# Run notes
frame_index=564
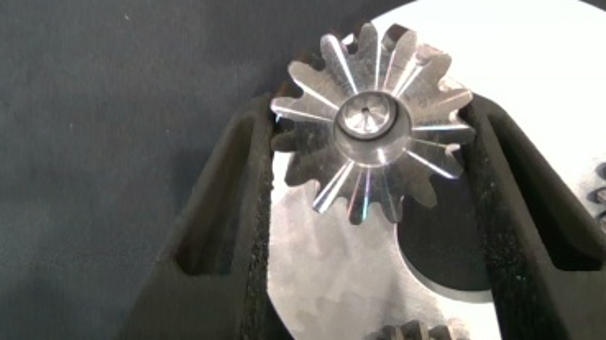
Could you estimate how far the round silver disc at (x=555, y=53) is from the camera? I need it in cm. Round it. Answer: ~14 cm
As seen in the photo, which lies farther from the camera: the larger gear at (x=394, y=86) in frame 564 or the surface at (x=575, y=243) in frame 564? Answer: the larger gear at (x=394, y=86) in frame 564
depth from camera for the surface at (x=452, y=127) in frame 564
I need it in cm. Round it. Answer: ~11 cm
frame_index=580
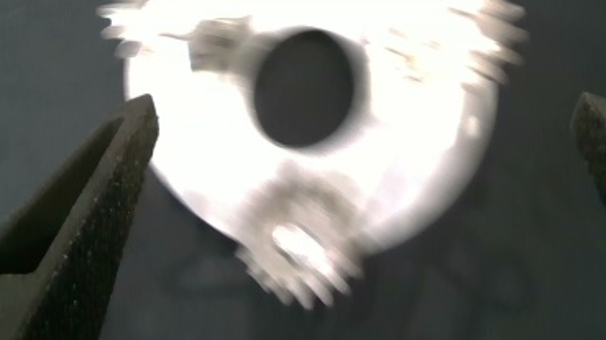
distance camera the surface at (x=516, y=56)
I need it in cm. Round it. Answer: ~21 cm
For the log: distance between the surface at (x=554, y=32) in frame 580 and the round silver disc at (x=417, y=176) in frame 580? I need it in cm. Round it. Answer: ~8 cm
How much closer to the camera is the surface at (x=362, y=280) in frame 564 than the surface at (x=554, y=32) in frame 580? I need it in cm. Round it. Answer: 5 cm
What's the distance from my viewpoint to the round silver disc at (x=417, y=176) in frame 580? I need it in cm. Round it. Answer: ~22 cm
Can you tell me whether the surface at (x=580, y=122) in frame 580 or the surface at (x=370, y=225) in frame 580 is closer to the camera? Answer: the surface at (x=580, y=122) in frame 580
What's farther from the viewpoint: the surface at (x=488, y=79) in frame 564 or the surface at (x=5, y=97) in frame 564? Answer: the surface at (x=5, y=97) in frame 564
